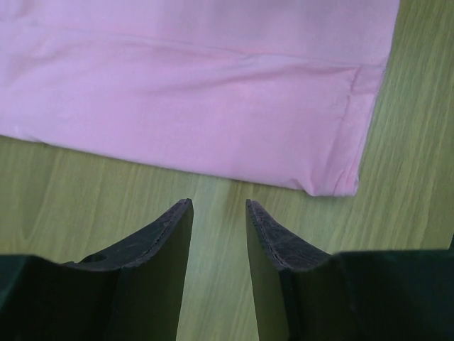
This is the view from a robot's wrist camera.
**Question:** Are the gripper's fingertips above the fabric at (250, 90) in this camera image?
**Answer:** no

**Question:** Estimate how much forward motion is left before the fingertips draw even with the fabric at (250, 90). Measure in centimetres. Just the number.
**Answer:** 14.1

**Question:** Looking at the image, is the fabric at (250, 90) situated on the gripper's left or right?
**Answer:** right

